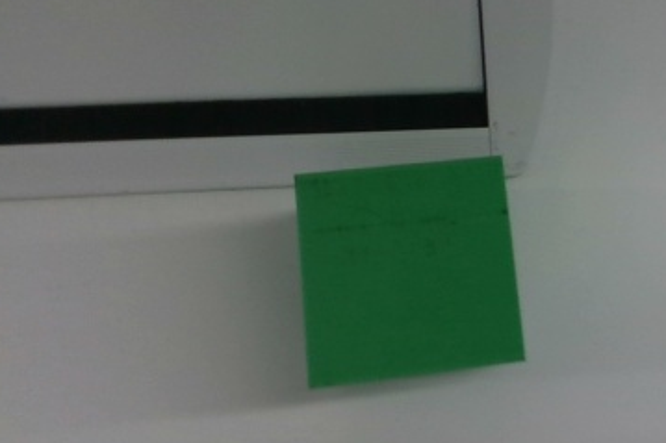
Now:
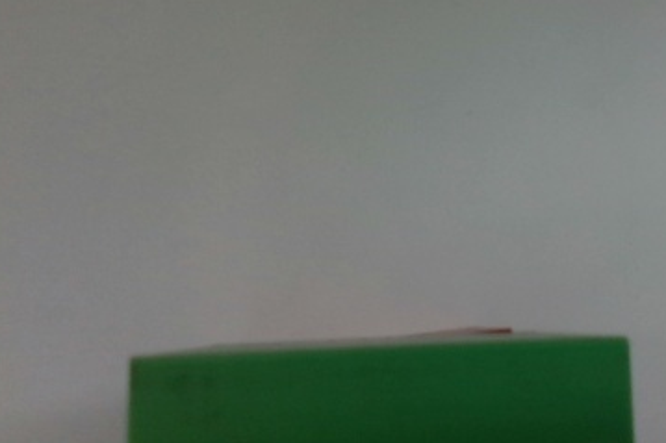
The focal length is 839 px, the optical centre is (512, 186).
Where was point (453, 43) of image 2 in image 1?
out of view
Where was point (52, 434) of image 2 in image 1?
out of view
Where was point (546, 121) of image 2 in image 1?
out of view
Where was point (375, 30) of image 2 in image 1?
out of view
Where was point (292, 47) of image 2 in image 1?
out of view
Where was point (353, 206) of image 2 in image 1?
out of view
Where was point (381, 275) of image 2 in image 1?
out of view
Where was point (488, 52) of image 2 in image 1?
out of view
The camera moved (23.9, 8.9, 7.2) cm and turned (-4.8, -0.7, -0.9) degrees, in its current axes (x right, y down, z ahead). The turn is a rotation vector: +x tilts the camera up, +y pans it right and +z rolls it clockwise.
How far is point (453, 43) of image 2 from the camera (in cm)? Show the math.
Same point in image 1: out of view, so can't triangulate
Depth: about 17.9 cm
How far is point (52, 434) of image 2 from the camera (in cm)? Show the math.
Same point in image 1: out of view, so can't triangulate
Depth: about 18.0 cm
